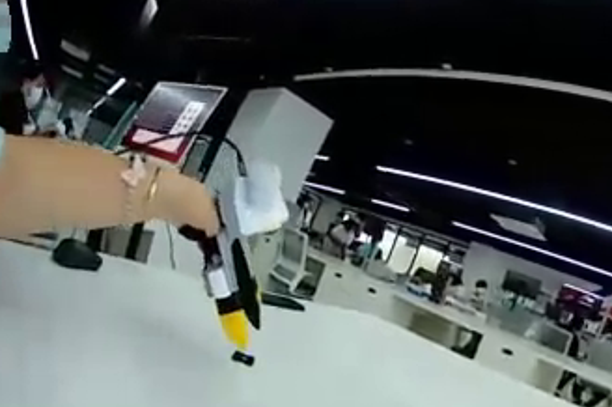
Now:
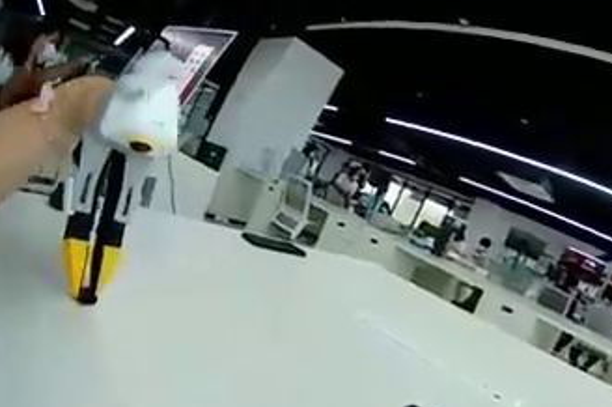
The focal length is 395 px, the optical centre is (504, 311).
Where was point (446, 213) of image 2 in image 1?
[442, 258]
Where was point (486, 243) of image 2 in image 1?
[482, 286]
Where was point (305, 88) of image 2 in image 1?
[295, 139]
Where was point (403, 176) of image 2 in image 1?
[398, 223]
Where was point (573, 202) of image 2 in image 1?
[566, 239]
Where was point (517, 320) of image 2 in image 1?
[518, 362]
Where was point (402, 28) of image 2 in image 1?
[387, 76]
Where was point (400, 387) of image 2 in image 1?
out of view
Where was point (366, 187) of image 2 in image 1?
[361, 236]
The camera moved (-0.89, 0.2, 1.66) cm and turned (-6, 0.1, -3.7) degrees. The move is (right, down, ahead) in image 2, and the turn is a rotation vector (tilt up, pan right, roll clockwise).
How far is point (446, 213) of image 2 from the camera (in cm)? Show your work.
Same point in image 1: (442, 258)
Lens distortion: small
Corrected for the turn = (442, 258) rotated by (6, -0.1, 3.7) degrees = (445, 211)
Disparity in y = 211 − 213 = -2 px, too small to triangulate
Depth ≈ 396.8 cm
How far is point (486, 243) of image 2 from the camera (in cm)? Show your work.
Same point in image 1: (482, 286)
Lens distortion: small
Corrected for the turn = (482, 286) rotated by (6, -0.1, 3.7) degrees = (484, 243)
Disparity in x = 484 − 486 = -2 px, too small to triangulate
Depth ≈ 408.3 cm
